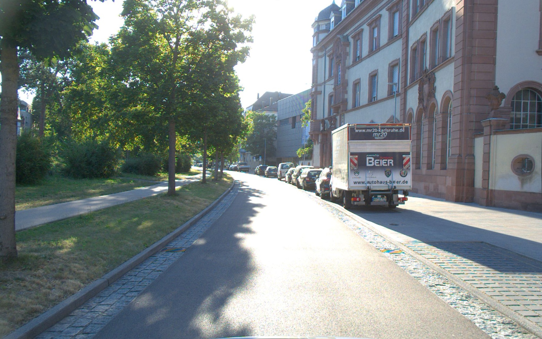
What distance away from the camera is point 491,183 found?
62.1 feet

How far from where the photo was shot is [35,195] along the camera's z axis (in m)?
16.2

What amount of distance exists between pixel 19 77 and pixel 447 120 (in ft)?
72.3

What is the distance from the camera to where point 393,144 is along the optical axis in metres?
16.4

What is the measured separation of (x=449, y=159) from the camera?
22071mm

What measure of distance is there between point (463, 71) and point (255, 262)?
17268mm

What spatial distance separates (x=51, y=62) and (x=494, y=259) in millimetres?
7570

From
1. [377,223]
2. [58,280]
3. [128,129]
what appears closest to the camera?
[58,280]

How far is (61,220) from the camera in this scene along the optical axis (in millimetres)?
10584

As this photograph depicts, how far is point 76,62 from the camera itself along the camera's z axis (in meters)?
5.93

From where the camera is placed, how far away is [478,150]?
20495 mm

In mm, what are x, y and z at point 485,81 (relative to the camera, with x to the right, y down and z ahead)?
(9567, -3695, 20786)

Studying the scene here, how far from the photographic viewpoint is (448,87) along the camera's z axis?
920 inches

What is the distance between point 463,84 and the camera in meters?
21.1

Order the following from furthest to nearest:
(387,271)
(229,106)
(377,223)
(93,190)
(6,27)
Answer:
(229,106) > (93,190) > (377,223) > (387,271) > (6,27)

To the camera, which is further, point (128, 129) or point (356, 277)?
point (128, 129)

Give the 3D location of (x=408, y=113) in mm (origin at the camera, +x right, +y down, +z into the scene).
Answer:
(8959, -3430, 30708)

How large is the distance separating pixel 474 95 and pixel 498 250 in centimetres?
1373

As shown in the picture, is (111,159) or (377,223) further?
(111,159)

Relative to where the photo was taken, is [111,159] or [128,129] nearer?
[111,159]

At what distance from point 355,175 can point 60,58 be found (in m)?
12.1

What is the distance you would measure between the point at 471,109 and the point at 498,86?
1640 millimetres

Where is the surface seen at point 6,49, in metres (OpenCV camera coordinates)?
(-3.13, -1.29, 5.30)
